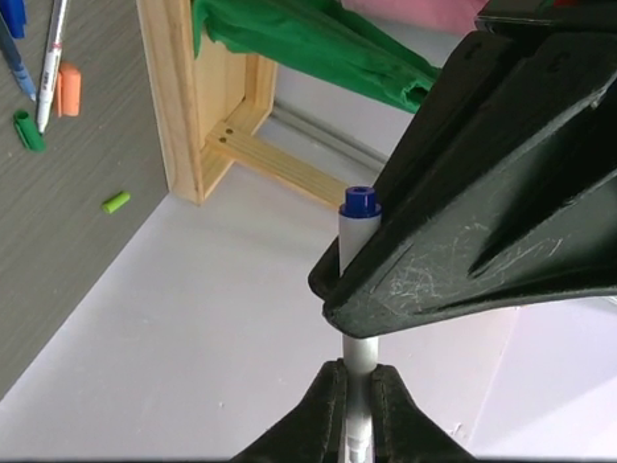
Q1. Ignoring the half of the frame that the white pen at pixel x=58, y=19 is missing from, which half remains to look at, right or left?
A1. left

Q2. If the picture were mirrored vertically, on which side of the white pen at pixel x=58, y=19 would the blue cap at pixel x=361, y=199 show up, right or left?
A2. right

Q3. Suppose a person claims the white pen at pixel x=58, y=19 is closer to the lens than the blue cap at pixel x=361, y=199. Is that person wrong or right?
A3. wrong

